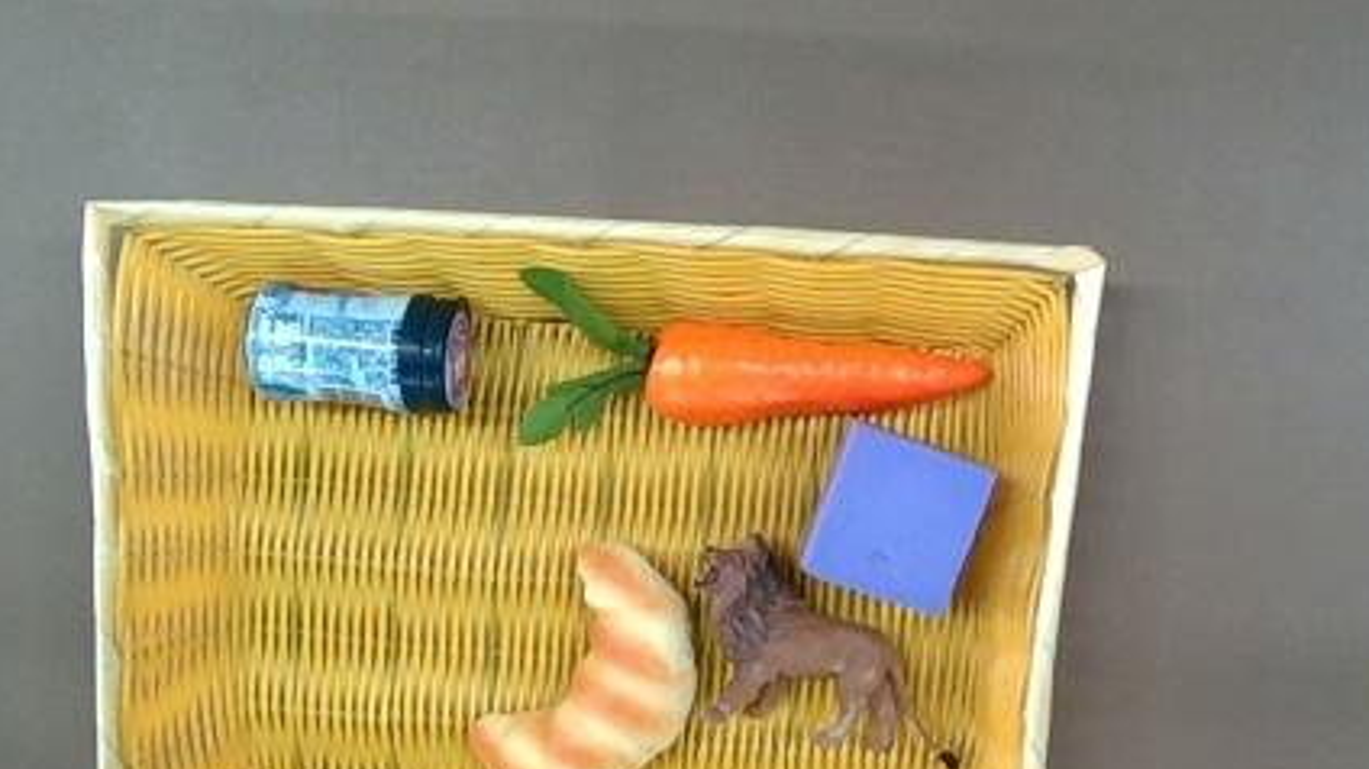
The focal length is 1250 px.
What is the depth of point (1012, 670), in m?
0.518
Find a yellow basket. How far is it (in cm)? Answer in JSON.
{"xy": [334, 579], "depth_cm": 55.6}
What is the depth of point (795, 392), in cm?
51.7
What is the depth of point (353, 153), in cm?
53.4
